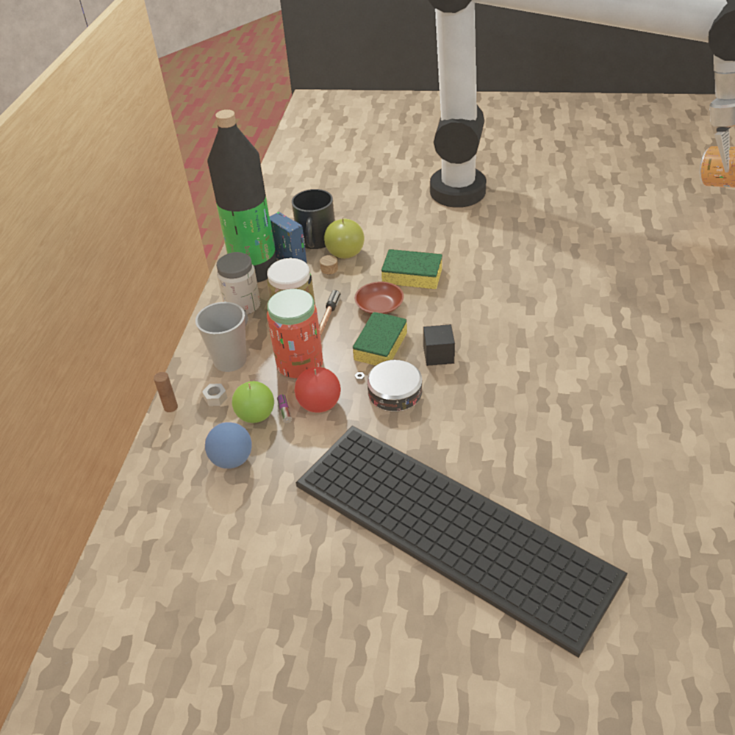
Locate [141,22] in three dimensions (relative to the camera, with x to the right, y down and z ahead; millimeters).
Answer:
(-554, -846, 1959)

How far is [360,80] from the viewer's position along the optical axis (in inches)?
79.10

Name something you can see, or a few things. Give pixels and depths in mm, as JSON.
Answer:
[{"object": "sponge", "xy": [379, 339], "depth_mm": 1298}, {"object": "cube", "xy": [439, 345], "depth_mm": 1262}]

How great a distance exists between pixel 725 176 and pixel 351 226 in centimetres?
69.5

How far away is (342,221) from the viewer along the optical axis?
58.31 inches

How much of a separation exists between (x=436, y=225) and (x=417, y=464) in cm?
61.8

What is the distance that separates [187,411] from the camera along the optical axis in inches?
49.16

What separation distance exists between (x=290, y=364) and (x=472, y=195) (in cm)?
58.3

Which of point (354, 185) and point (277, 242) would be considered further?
point (354, 185)

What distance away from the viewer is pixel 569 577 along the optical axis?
3.233 feet

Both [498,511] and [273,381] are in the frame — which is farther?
[273,381]

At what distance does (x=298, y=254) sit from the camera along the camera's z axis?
4.860 feet

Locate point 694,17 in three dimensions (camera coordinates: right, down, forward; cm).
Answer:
(54.5, -58.3, 133.1)

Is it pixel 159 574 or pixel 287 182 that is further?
pixel 287 182

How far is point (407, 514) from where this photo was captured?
1.065m

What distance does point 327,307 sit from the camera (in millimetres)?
1393

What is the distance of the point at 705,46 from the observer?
72.24 inches

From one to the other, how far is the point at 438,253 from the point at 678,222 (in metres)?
0.483
